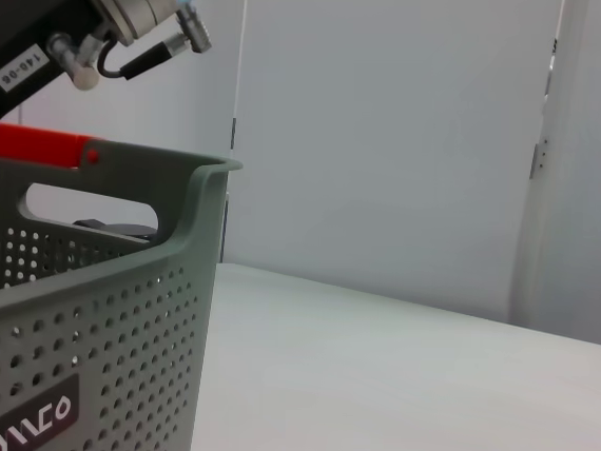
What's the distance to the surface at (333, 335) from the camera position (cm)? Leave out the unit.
66.5
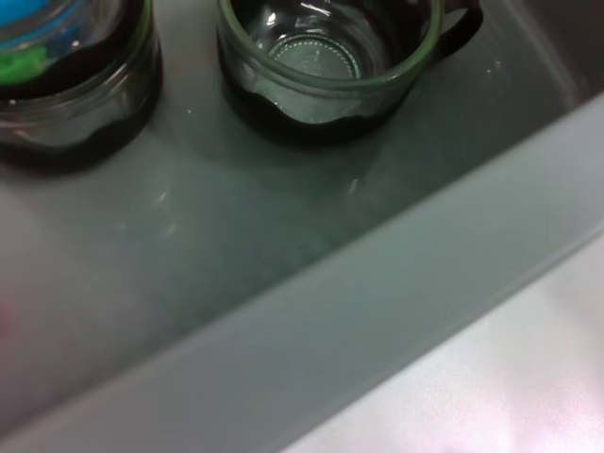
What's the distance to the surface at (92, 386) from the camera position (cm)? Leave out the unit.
19.0
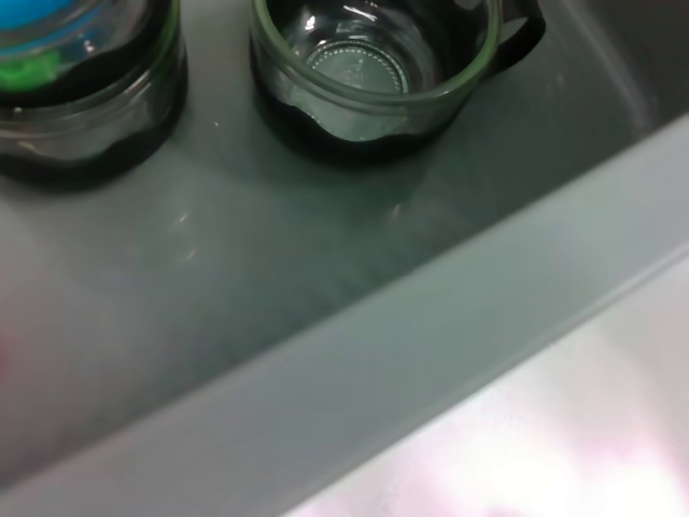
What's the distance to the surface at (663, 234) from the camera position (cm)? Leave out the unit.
5.8
